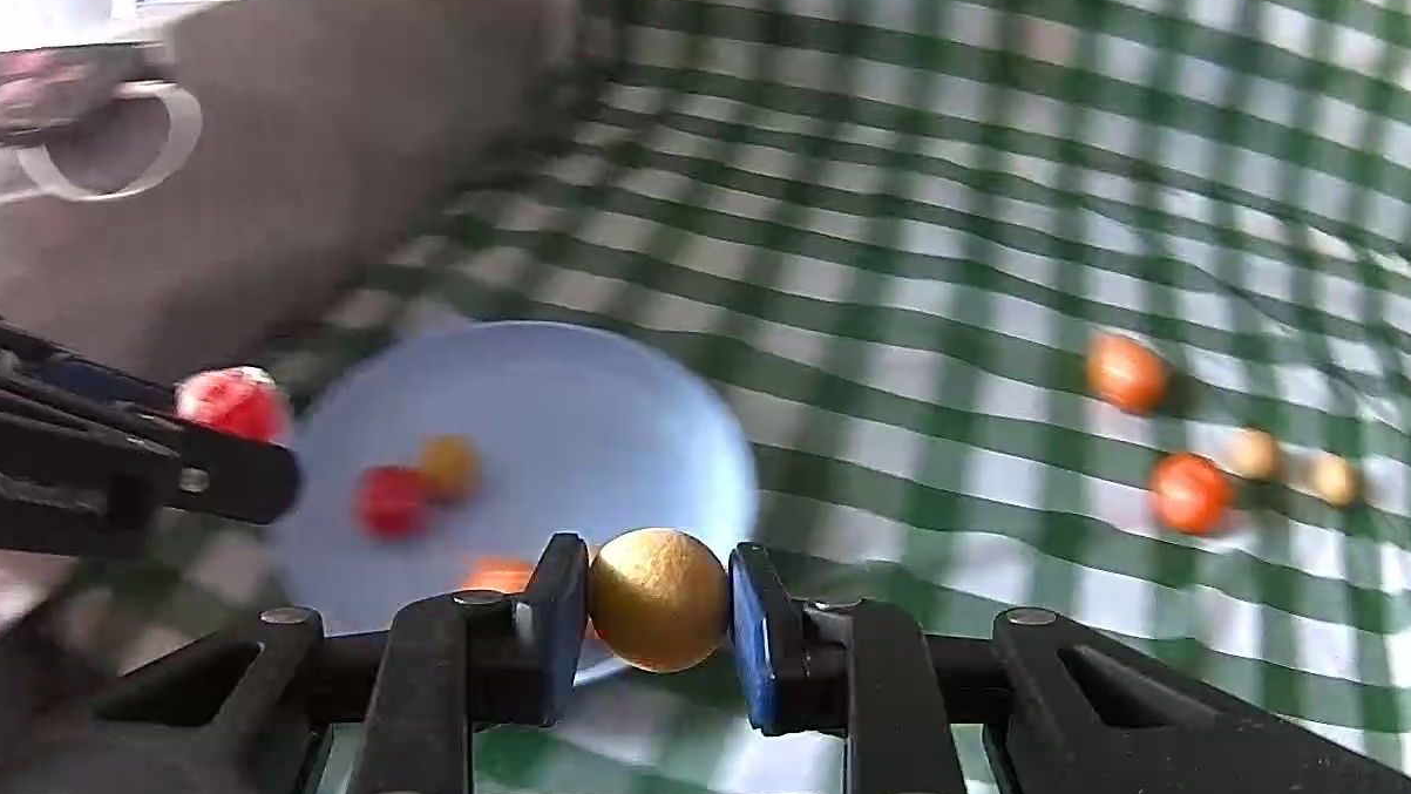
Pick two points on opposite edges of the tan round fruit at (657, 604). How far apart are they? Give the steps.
Physical span ≈ 2.2 cm
Opposite edges: (657, 529), (657, 673)
Span in pixels = 673 - 529 = 144 px
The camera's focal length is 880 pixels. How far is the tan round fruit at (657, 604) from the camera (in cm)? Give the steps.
Distance = focal length * physical span / span in pixels = 880 * 2.2 / 144 = 13.4 cm
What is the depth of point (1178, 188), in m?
0.552
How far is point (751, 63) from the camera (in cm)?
66.2
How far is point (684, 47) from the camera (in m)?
0.674
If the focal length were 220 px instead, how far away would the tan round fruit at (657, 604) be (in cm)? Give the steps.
Distance = focal length * physical span / span in pixels = 220 * 2.2 / 144 = 3.4 cm
